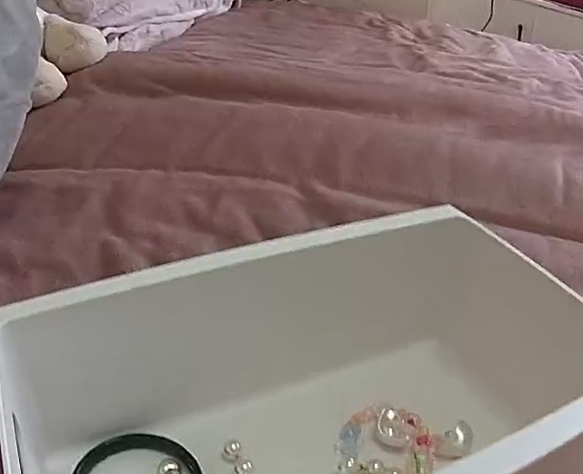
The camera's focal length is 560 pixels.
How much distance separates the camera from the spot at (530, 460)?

About 7.0in.

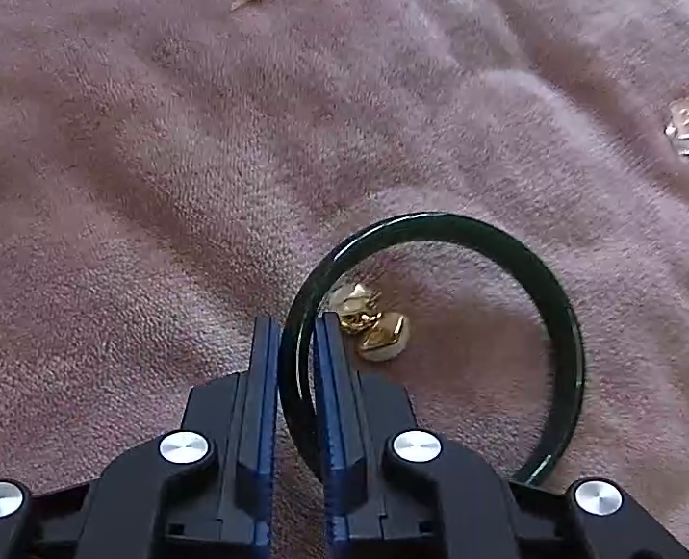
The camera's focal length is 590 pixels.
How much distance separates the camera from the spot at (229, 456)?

About 3.1in.

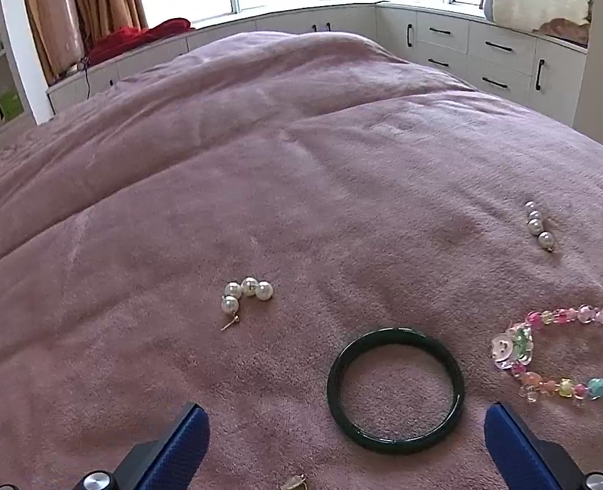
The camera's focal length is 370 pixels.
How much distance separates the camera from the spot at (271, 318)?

About 8.7in.

